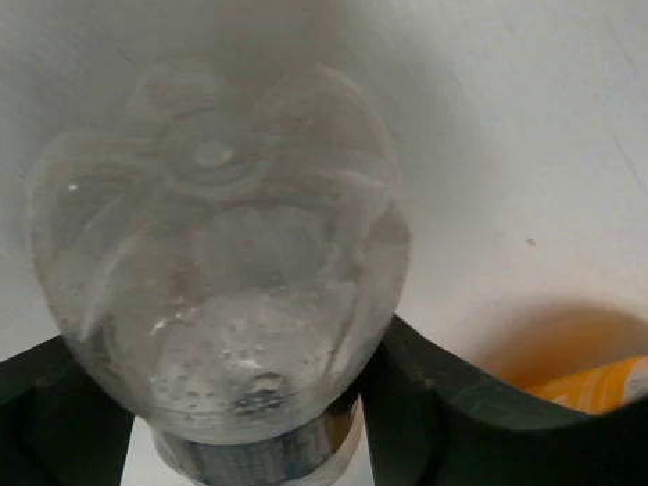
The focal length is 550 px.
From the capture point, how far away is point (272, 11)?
0.10m

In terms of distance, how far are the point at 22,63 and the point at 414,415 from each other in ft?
0.34

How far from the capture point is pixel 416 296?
0.558 ft

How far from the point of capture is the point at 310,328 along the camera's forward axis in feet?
0.30

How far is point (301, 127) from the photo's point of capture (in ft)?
0.40

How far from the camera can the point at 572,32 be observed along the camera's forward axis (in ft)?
0.37

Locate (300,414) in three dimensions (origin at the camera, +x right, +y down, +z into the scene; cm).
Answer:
(-0.4, 3.1, 10.0)

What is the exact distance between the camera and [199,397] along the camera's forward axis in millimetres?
90

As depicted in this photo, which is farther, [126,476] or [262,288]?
[126,476]

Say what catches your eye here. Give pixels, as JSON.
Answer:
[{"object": "tiny clear bottle", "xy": [218, 254]}]

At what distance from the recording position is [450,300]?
172mm

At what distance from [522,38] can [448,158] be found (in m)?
0.03

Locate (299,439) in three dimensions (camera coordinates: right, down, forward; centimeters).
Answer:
(-0.5, 3.8, 10.5)

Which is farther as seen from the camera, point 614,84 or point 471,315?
point 471,315

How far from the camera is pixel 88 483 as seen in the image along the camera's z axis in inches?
3.66

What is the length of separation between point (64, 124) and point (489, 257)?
117 millimetres

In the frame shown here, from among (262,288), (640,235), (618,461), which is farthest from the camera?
(640,235)

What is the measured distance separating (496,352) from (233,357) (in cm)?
13.0
